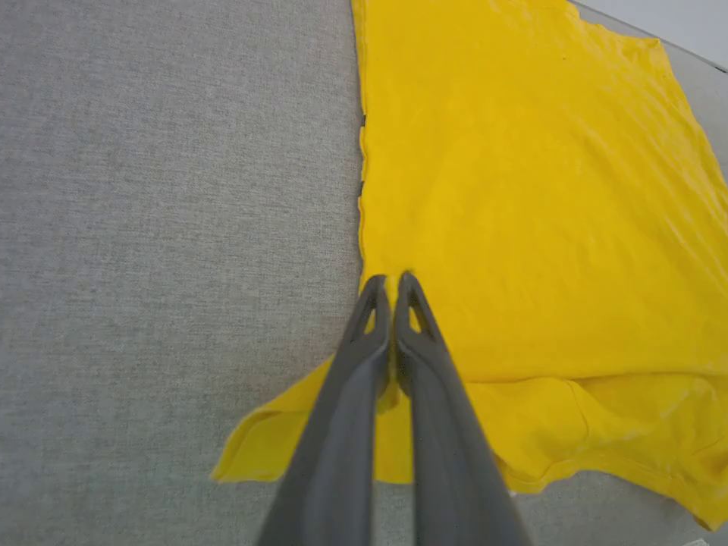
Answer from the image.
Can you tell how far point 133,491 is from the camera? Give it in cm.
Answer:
Looks like 13.6cm.
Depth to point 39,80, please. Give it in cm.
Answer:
16.3cm, roughly.
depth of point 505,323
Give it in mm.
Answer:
188mm, roughly.
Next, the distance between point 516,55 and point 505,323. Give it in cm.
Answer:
Straight line: 20.5cm.
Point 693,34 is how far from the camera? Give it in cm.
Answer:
104.6cm.
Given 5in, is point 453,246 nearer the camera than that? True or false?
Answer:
false
